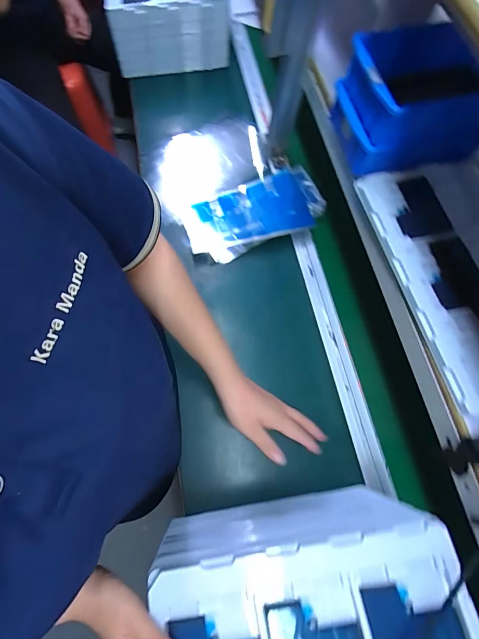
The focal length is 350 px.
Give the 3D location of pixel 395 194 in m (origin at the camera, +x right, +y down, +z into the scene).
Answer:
(0.209, -0.177, 0.489)

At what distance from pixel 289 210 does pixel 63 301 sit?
22.76 inches

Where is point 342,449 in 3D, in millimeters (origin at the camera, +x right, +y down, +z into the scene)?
(164, 209, 637)

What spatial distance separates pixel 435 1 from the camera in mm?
393

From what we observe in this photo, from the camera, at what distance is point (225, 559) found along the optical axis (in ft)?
1.34

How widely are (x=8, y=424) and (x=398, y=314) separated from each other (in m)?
0.46

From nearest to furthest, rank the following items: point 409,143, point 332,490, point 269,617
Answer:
point 269,617 < point 409,143 < point 332,490

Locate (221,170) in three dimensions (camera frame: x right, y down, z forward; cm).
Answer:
(-4.6, -35.1, 76.4)

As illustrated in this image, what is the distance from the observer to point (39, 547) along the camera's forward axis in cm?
21.2

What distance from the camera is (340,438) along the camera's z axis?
64.4 cm

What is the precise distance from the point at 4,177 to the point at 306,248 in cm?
61.7

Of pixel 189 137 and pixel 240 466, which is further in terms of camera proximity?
pixel 189 137

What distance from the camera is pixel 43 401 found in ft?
0.65

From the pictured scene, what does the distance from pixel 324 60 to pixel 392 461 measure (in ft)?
2.56

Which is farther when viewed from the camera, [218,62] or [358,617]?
[218,62]

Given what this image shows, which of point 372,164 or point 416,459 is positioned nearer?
point 372,164

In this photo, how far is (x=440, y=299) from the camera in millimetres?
458

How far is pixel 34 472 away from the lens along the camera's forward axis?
199 mm

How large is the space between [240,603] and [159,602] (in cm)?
8.3

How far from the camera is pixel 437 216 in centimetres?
48.1

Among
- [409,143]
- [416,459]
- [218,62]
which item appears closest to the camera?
[409,143]

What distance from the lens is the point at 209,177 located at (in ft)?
2.52

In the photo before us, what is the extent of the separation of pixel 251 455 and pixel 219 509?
0.10 m
